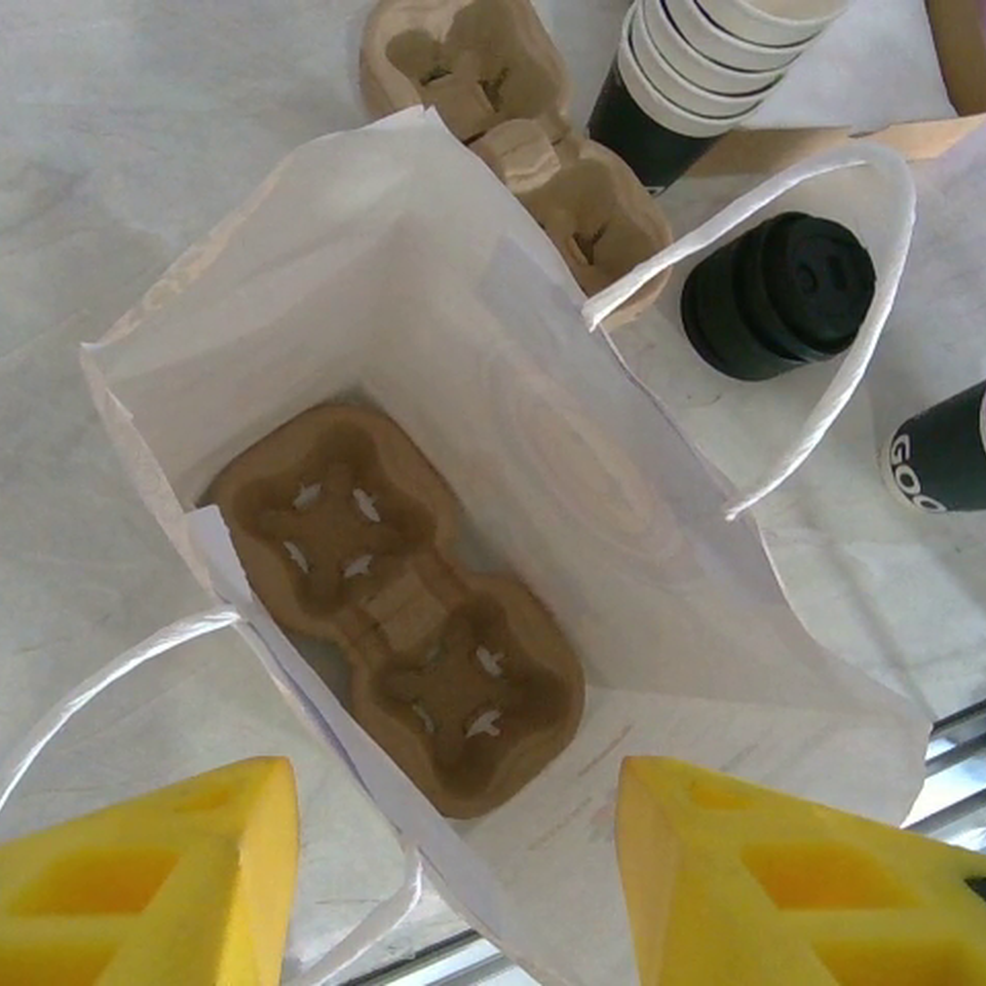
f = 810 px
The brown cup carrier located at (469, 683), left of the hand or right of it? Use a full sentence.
To reach the brown cup carrier located at (469, 683), the hand has to go right.
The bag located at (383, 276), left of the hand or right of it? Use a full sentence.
To reach the bag located at (383, 276), the hand has to go left.
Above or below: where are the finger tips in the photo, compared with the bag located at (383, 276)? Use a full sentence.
In the photo, the finger tips are below the bag located at (383, 276).
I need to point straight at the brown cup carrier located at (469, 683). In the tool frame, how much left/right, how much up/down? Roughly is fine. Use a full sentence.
The in-plane displacement from the gripper axis to the brown cup carrier located at (469, 683) amounts to 0.01 m to the right and 0.22 m down.
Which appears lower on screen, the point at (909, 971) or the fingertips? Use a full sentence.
In the camera image, the point at (909, 971) appears lower than the fingertips.
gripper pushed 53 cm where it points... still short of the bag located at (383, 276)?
No.
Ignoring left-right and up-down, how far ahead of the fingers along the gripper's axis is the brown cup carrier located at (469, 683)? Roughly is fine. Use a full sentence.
The remaining forward travel before the fingers are even with the brown cup carrier located at (469, 683) is 0.29 m.
